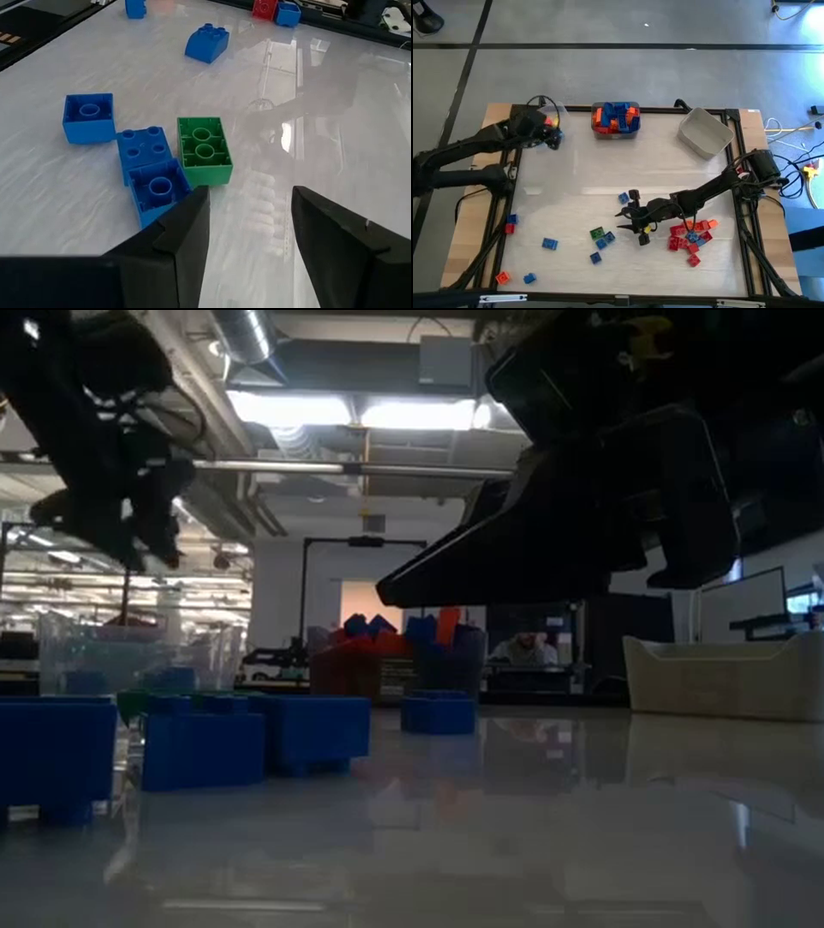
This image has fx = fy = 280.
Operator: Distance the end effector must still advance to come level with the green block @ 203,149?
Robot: 7.8 centimeters
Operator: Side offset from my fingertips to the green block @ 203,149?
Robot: left 2.1 centimeters
